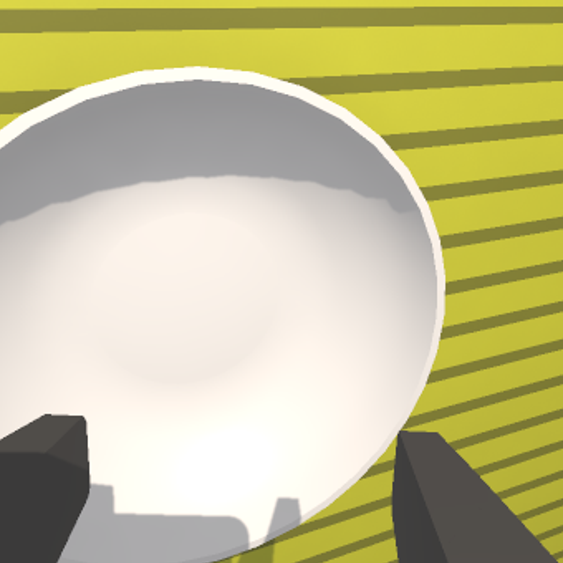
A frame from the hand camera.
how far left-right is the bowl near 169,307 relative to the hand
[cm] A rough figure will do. 4 to the left
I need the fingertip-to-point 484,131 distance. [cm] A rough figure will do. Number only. 17
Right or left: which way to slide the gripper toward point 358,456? right
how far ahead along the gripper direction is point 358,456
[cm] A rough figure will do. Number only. 9
